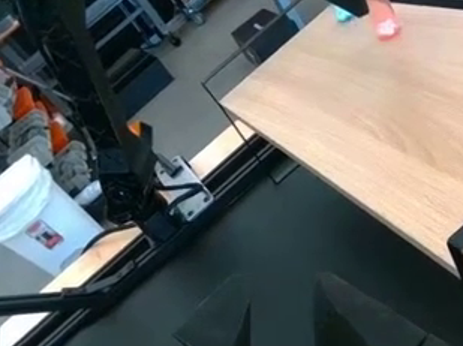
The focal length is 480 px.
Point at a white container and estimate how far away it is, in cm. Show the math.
Position in the image: (23, 213)
Opposite edges: (6, 246), (62, 190)
Size in the image = √((62 − 6)² + (246 − 190)²) = 79 px
Real size ≈ 39.0 cm
Distance = focal length × real size ÷ size in the image = 480 × 39.0 ÷ 79 = 237.0 cm
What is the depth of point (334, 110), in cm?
43.3
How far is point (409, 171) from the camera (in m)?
0.33
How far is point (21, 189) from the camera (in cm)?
226.6
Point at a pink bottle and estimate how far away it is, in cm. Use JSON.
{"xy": [382, 14], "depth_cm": 45.6}
